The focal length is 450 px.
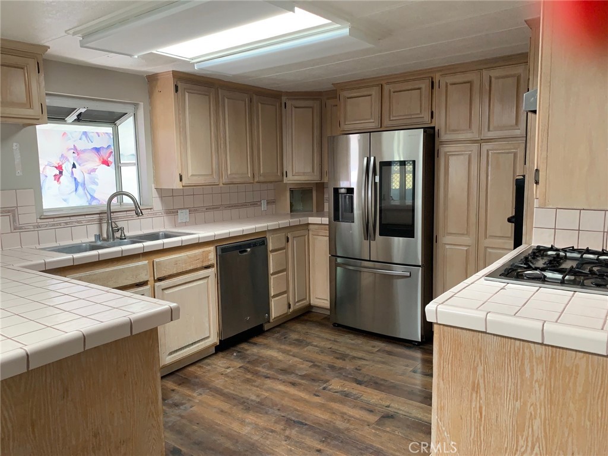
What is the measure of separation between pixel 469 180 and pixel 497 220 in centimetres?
36

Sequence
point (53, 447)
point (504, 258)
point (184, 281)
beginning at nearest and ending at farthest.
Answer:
point (53, 447), point (504, 258), point (184, 281)

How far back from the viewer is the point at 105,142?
3.42 metres

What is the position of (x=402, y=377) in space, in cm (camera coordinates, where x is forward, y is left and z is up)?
(294, -65, -98)

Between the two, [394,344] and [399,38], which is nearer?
[399,38]

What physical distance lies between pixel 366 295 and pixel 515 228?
1.41 meters

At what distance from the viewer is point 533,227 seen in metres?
2.26

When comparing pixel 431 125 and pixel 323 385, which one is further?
pixel 431 125

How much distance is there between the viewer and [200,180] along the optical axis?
3.57 meters

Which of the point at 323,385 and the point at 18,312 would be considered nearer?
the point at 18,312

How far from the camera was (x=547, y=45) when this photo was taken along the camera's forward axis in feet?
5.08

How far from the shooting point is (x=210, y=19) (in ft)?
6.64

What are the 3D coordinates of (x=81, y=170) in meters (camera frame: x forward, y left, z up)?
(3.25, 1.60, 0.42)

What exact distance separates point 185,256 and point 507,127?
7.99 feet

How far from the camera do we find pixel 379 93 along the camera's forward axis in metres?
3.71

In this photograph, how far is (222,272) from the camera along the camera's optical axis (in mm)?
3379

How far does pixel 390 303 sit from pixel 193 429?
1794 millimetres

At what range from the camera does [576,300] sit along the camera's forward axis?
1.38 metres

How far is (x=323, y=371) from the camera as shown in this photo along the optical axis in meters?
3.04

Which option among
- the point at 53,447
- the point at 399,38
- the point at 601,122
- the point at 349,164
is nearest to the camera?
the point at 53,447

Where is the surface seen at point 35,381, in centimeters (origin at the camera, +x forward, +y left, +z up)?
(122, 73, -42)

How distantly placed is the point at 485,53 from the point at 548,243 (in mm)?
1524

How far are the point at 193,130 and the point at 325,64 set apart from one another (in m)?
1.12
